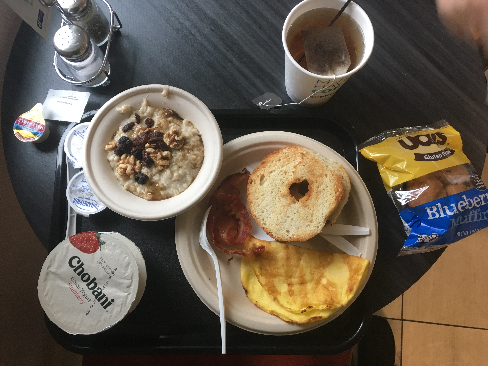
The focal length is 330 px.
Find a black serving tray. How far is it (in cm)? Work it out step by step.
Location: (169, 282)
Endpoints: (64, 346), (357, 165)
Size in pixels = √((357 - 64)² + (346 - 165)²) = 344 px
Actual size ≈ 40.5 cm
Depth = focal length · actual size / size in pixels = 330 · 40.5 / 344 = 38.9 cm
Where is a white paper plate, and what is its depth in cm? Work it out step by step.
Location: (232, 272)
Endpoints: (201, 299), (343, 157)
Size in pixels = √((343 - 201)² + (299 - 157)²) = 201 px
Actual size ≈ 22.8 cm
Depth = focal length · actual size / size in pixels = 330 · 22.8 / 201 = 37.4 cm
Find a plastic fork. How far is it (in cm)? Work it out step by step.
Location: (214, 255)
Endpoints: (205, 211), (225, 352)
Size in pixels = √((225 - 205)² + (352 - 211)²) = 142 px
Actual size ≈ 16.0 cm
Depth = focal length · actual size / size in pixels = 330 · 16.0 / 142 = 37.2 cm
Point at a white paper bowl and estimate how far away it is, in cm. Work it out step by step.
Location: (112, 123)
Endpoints: (89, 186), (214, 117)
Size in pixels = √((214 - 89)² + (186 - 117)²) = 143 px
Actual size ≈ 14.9 cm
Depth = focal length · actual size / size in pixels = 330 · 14.9 / 143 = 34.4 cm
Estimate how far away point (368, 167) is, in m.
0.41
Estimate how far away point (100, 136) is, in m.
0.35
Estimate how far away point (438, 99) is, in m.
0.44
